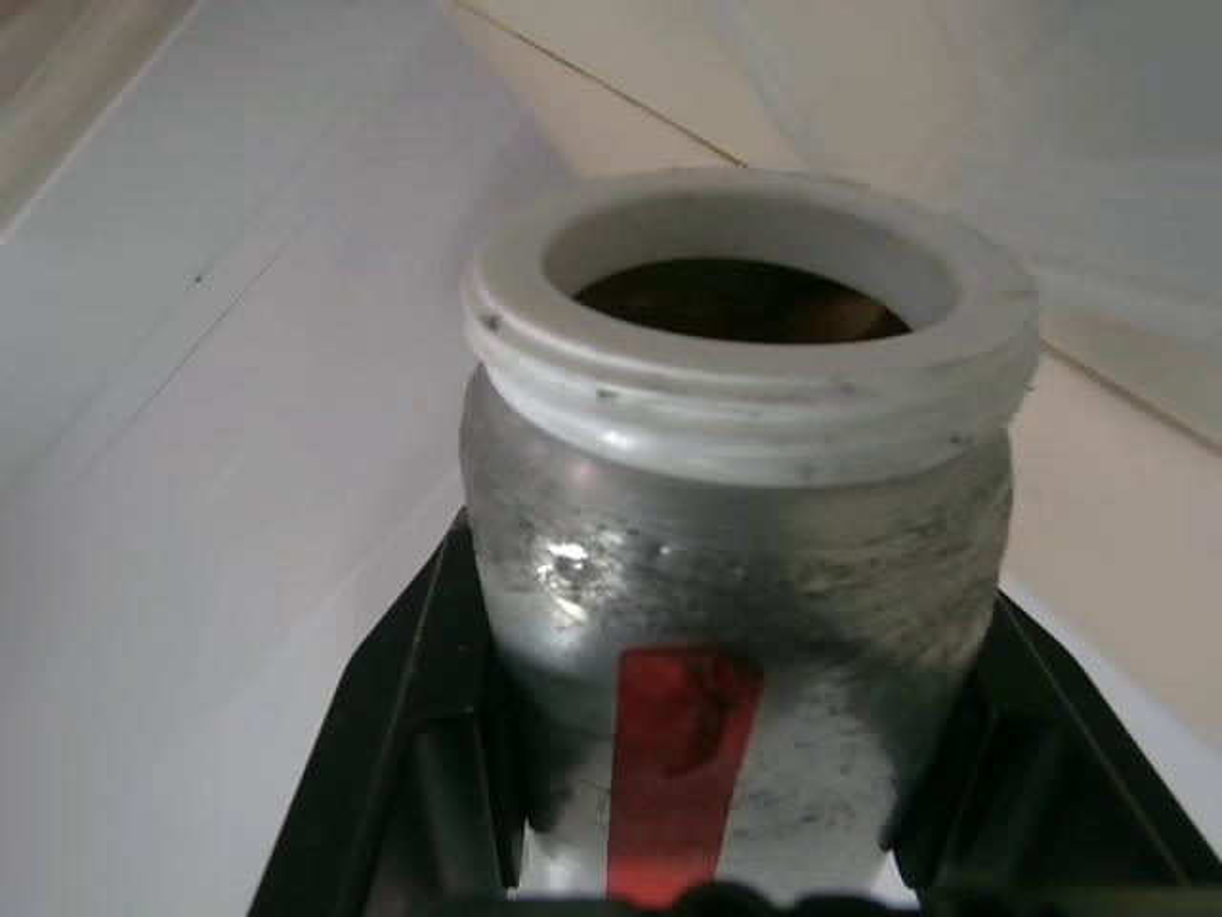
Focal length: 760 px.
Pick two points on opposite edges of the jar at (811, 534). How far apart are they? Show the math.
Physical span ≈ 4.3 cm
Edges: (472, 534), (1007, 534)
Apparent span = 1007 − 472 = 535 px
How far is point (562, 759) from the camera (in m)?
0.063
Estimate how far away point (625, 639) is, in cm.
5.6
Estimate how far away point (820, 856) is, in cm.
6.7
